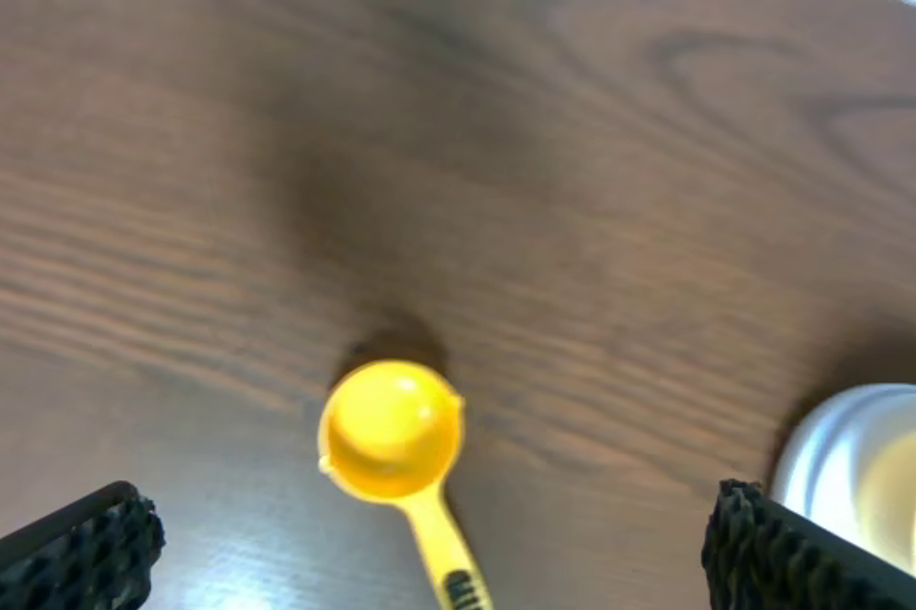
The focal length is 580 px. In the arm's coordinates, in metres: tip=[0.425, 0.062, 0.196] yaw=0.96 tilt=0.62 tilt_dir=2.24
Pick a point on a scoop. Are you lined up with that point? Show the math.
Scoop: at (391, 437)
Going straight down, the gripper lands at: (354, 438)
Gap right in the picture ≈ 0.019 m
Gap up in the picture ≈ 0.001 m
Picture right, in the arm's axes = (cos(yaw), sin(yaw)) = (cos(0.96), sin(0.96)) = (0.574, 0.819)
Picture up, in the arm's axes = (-sin(yaw), cos(yaw)) = (-0.819, 0.574)
Move = gap right × picture right + gap up × picture up = 0.019 × (0.574, 0.819) + 0.001 × (-0.819, 0.574) = (0.010, 0.016) m
New position = tip + move = (0.425, 0.062) + (0.010, 0.016) = (0.435, 0.078) m
Length of the move = √(0.010² + 0.016²) = 0.019 m
Lined up (within 0.02 m)? 0.019 < 0.02, so yes
